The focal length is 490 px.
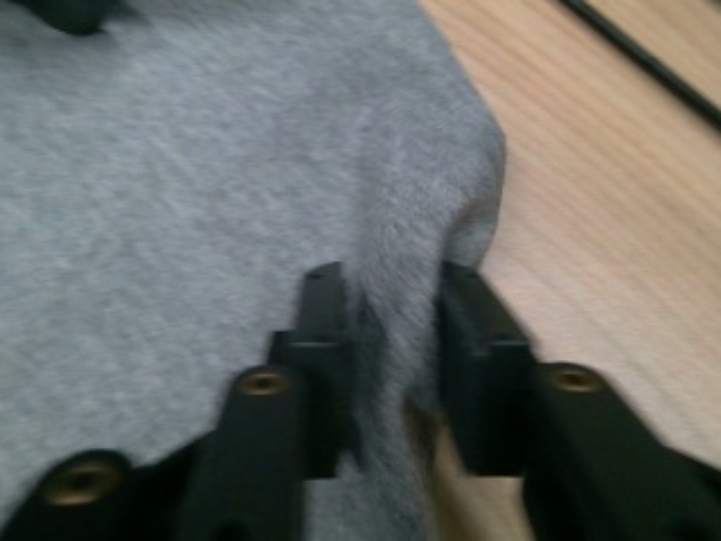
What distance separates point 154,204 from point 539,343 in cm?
9.1

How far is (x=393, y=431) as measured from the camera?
83mm

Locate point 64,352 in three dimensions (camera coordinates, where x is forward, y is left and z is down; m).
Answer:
(0.094, 0.058, 0.016)

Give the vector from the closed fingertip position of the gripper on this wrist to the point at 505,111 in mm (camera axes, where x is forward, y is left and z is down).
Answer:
(18, -33, -51)

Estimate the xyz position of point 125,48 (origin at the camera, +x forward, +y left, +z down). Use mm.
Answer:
(126, 62, -58)

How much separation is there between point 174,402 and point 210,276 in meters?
0.03

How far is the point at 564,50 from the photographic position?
0.14 m

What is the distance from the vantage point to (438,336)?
8.6cm

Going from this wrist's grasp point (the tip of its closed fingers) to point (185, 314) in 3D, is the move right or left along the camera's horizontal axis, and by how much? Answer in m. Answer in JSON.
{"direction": "left", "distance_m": 0.040}

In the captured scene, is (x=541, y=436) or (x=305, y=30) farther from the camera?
(x=305, y=30)

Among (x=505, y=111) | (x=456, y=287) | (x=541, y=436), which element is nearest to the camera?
(x=541, y=436)

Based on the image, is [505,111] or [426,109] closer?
[426,109]

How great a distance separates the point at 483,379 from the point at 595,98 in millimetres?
96

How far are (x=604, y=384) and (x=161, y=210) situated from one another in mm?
90

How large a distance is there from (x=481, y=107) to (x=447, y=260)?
3.6cm

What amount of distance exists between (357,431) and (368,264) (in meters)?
0.03

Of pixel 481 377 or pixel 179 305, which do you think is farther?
pixel 179 305

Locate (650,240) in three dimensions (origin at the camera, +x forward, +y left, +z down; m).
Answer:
(0.117, -0.068, -0.007)

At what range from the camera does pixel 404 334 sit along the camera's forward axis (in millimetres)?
86

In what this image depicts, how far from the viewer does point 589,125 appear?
128 millimetres

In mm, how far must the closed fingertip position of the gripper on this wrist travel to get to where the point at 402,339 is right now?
27

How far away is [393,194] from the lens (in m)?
0.09

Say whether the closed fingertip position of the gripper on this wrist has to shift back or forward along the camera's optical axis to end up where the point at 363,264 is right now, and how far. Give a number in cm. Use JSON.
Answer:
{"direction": "back", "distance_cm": 1.8}

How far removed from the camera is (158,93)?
4.69 inches

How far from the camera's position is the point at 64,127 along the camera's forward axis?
117 mm

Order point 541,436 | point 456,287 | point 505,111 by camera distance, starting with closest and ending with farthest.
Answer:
point 541,436
point 456,287
point 505,111

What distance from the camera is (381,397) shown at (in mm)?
85
